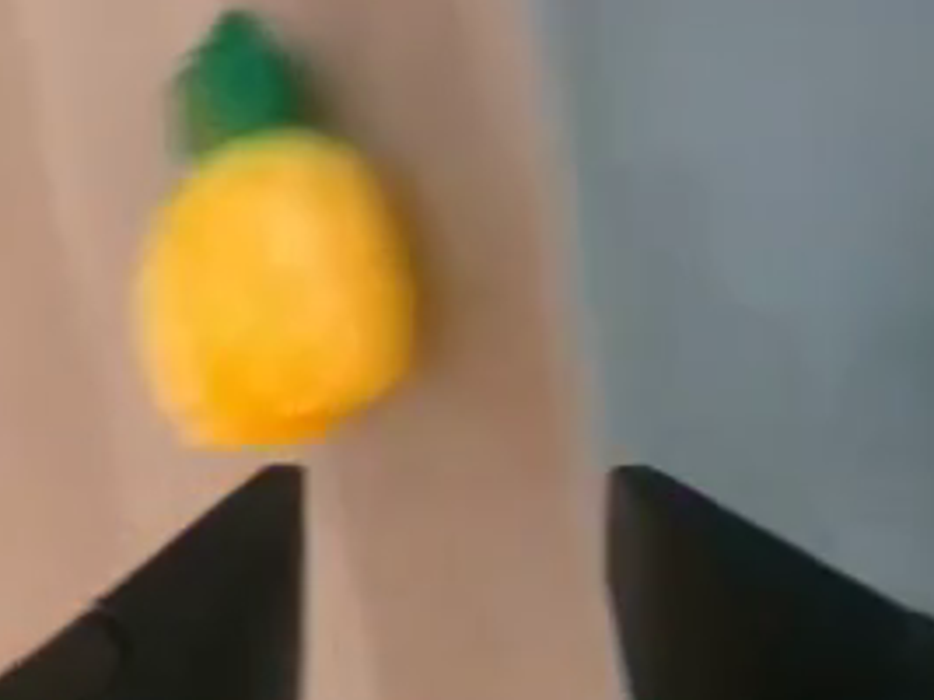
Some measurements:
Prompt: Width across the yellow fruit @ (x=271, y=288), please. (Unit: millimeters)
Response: 47

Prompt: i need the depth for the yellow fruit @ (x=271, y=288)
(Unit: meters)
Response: 0.186

